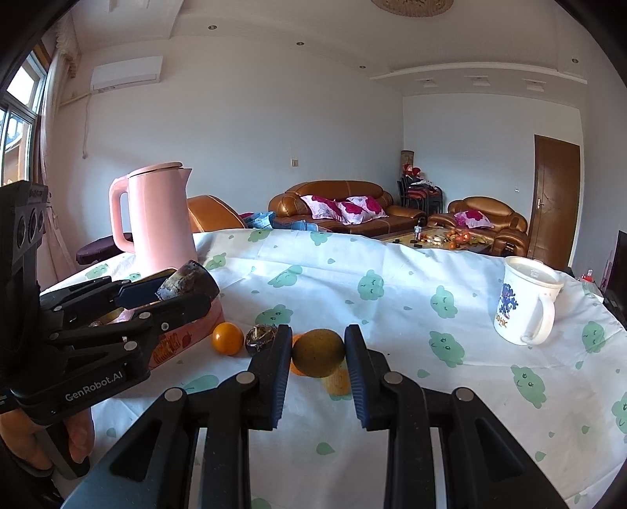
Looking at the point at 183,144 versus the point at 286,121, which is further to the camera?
the point at 286,121

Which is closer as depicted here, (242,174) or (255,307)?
(255,307)

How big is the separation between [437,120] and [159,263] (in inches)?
187.83

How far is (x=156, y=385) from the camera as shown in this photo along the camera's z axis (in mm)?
181

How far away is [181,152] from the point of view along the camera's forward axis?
199.7cm

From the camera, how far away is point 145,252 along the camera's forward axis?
386 mm

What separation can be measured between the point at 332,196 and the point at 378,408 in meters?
3.068

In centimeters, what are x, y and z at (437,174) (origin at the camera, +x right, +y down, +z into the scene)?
(219.6, -173.7, 374.4)

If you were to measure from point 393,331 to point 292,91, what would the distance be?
3285 millimetres

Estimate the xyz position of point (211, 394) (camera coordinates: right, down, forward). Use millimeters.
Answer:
(-37, 44, 71)

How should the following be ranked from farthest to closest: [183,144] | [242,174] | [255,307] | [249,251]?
[242,174] > [183,144] > [249,251] > [255,307]

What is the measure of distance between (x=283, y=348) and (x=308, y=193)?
2.872 meters

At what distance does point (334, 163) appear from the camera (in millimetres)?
3241

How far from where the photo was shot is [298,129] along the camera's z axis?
274.8 centimetres

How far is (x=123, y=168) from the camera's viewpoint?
1.644 meters

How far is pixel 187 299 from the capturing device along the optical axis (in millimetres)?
131

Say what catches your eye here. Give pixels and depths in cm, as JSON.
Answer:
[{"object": "brownish-green round fruit", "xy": [318, 352], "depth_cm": 11.1}, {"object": "orange", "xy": [227, 339], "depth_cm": 23.0}]

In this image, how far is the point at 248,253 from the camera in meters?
0.475
